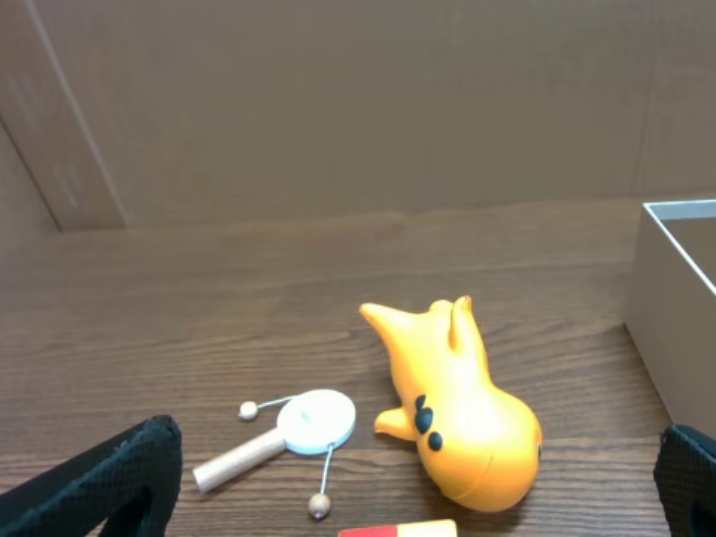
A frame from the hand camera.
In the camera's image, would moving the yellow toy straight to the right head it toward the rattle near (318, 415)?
No.
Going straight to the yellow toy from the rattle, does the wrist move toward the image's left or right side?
Right.
